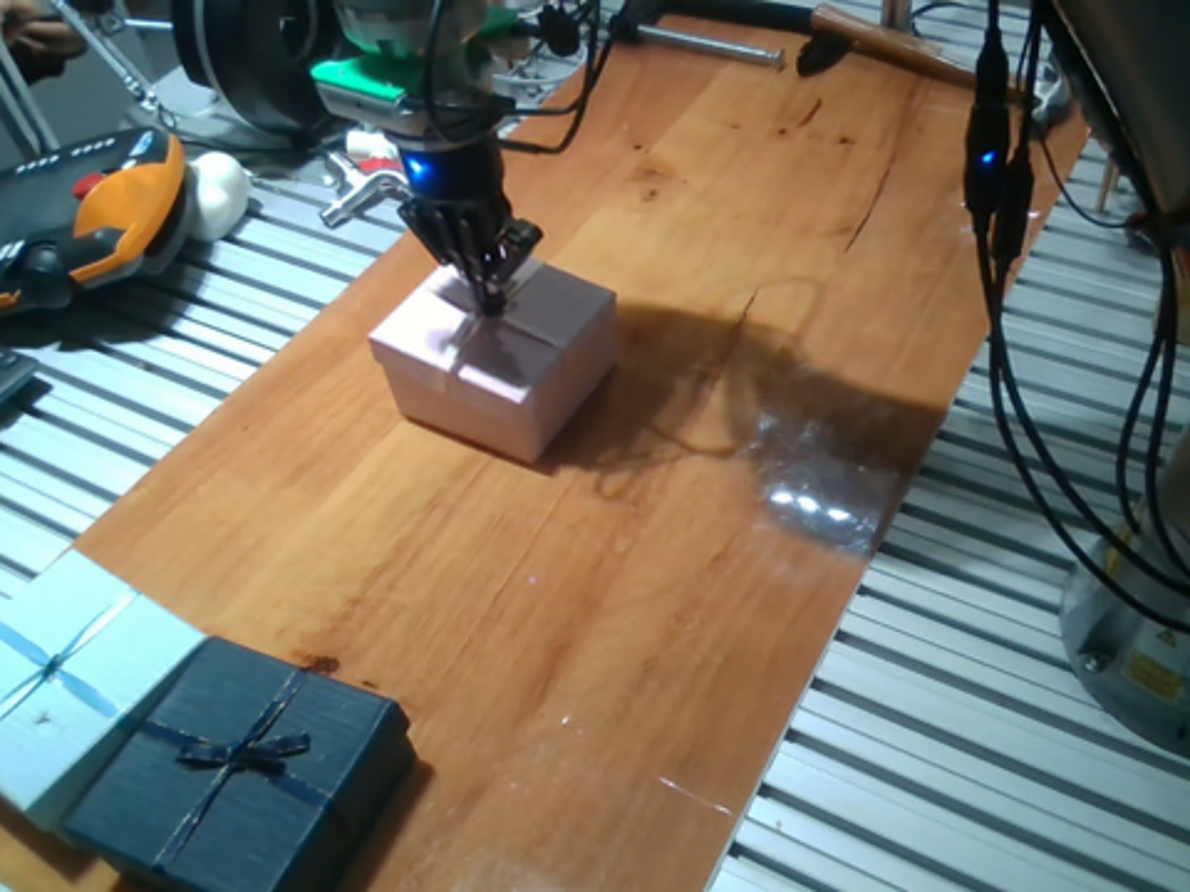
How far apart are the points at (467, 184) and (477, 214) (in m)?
0.037
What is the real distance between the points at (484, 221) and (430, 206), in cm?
5.5
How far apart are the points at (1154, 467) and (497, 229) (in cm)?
51.3
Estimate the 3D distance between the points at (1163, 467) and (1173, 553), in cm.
5.4
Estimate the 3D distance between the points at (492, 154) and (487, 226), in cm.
5.8
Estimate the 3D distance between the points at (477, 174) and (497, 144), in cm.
3.1
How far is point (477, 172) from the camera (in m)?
0.849
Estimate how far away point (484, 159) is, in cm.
84.9
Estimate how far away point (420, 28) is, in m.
0.752
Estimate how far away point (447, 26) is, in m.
0.761
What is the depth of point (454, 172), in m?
0.840
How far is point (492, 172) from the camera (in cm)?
86.0
